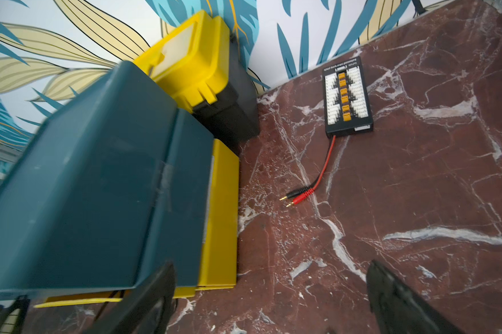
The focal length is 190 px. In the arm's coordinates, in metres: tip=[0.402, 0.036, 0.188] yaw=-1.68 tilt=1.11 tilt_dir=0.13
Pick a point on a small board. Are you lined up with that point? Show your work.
Small board: at (347, 113)
Spot straight below the gripper: (335, 287)
Error right in the image ≈ 0.063 m
Error up in the image ≈ 0.213 m
Image right, in the arm's axes = (cos(yaw), sin(yaw)) = (cos(-1.68), sin(-1.68)) = (-0.109, -0.994)
Image up, in the arm's axes = (-sin(yaw), cos(yaw)) = (0.994, -0.109)
Move = error right * image right + error up * image up = 0.063 * (-0.109, -0.994) + 0.213 * (0.994, -0.109) = (0.205, -0.086) m
Target = tip + move = (0.402, 0.036) + (0.205, -0.086) = (0.607, -0.050) m
Length of the move = sqrt(0.205^2 + (-0.086)^2) = 0.222 m
Lined up (within 0.02 m)? 0.222 >= 0.02, so no
